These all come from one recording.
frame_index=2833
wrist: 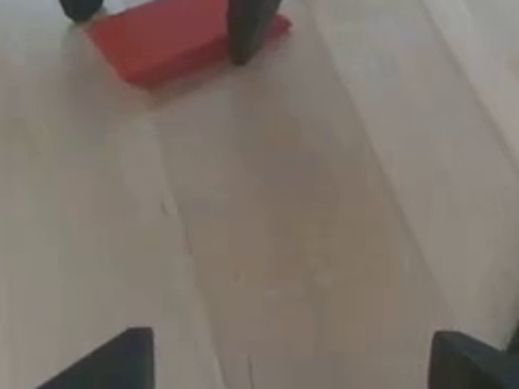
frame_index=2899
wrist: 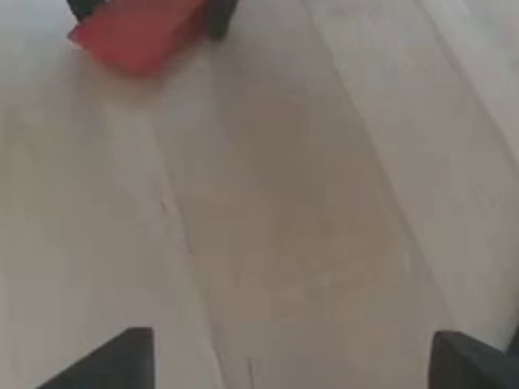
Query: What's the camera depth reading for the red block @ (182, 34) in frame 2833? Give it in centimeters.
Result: The red block @ (182, 34) in frame 2833 sits about 17.5 centimetres away.
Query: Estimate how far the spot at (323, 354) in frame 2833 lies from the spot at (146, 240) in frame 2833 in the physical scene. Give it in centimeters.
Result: About 4.3 centimetres apart.
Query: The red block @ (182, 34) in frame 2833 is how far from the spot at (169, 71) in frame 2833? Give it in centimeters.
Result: Looks like 1.0 centimetres.
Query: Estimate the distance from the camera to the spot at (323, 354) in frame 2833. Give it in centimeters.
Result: 13.1 centimetres, roughly.
